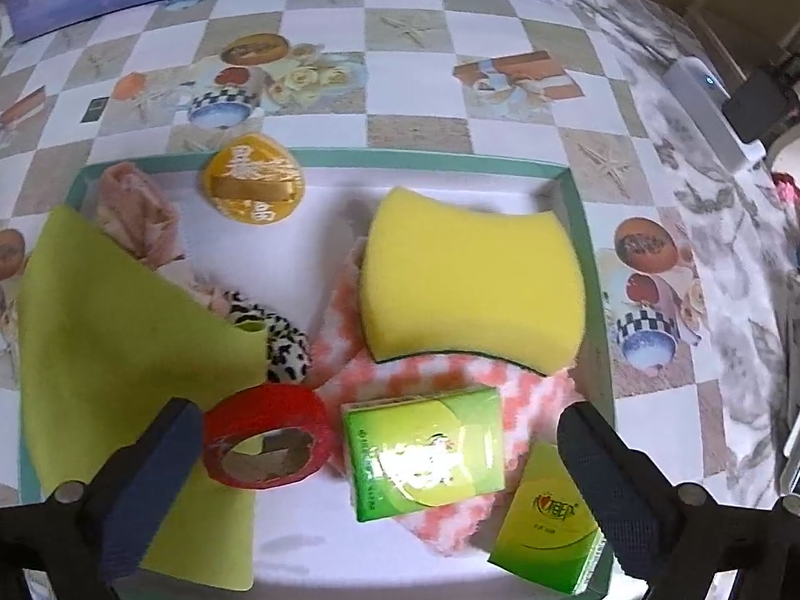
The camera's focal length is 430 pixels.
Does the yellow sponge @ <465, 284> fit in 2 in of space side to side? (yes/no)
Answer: No
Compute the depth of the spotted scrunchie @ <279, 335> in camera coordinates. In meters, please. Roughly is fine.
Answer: About 0.18 m
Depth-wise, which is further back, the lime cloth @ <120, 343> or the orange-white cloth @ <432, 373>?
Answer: The orange-white cloth
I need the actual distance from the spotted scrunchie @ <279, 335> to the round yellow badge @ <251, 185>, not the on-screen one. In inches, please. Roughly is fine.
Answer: About 3 in
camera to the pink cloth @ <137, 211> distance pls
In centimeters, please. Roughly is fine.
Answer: About 16 cm
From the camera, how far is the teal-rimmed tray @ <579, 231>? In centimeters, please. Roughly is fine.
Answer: About 21 cm
